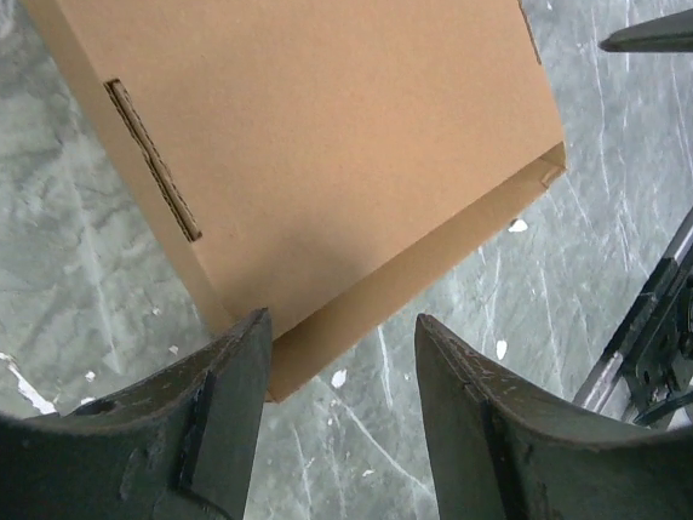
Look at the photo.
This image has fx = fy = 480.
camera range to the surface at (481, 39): 21.4 cm.
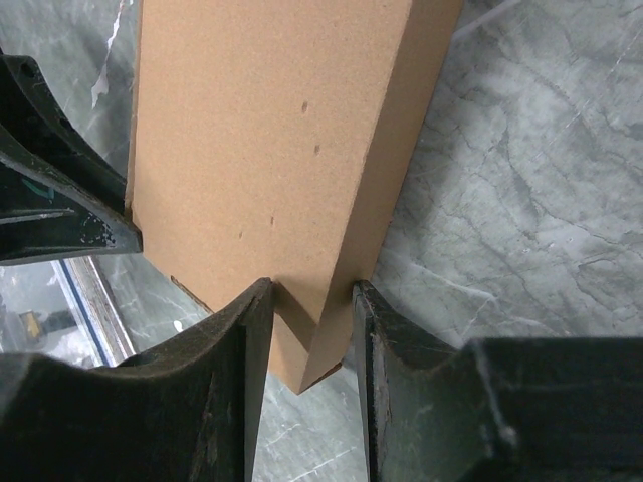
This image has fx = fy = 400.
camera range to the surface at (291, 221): 13.6 cm.
